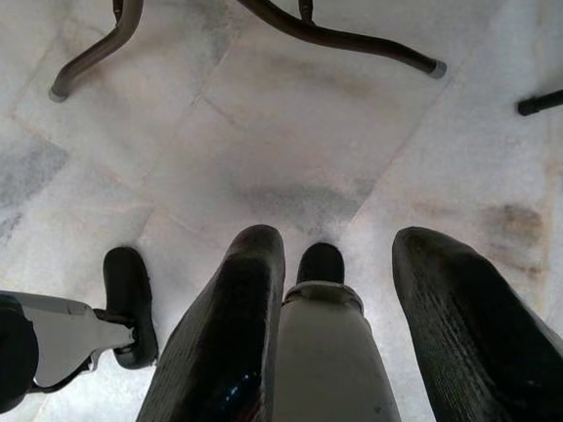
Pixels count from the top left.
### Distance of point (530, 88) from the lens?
24.1 in.

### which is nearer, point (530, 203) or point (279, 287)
Point (279, 287).

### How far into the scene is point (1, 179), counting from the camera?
26.8 in.

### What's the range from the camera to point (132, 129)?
26.0 in.

